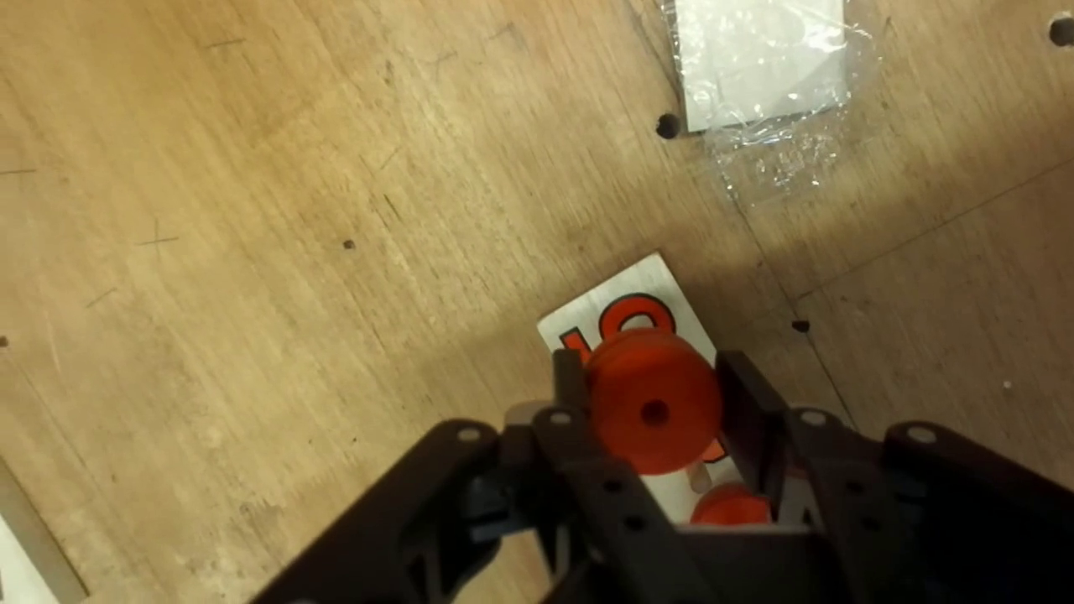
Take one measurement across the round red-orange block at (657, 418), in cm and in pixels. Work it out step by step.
Physical size ~ 4.0 cm
Edges: (646, 328), (665, 473)
Apparent size = sqrt((665 - 646)**2 + (473 - 328)**2) = 146 px
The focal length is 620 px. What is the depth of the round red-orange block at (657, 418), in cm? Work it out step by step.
Depth = focal length * physical size / apparent size = 620 * 4.0 / 146 = 17.0 cm
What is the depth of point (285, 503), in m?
0.270
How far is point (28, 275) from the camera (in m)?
0.267
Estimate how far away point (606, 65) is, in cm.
22.7
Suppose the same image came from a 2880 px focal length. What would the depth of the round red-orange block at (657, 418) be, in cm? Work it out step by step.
Depth = focal length * physical size / apparent size = 2880 * 4.0 / 146 = 78.9 cm
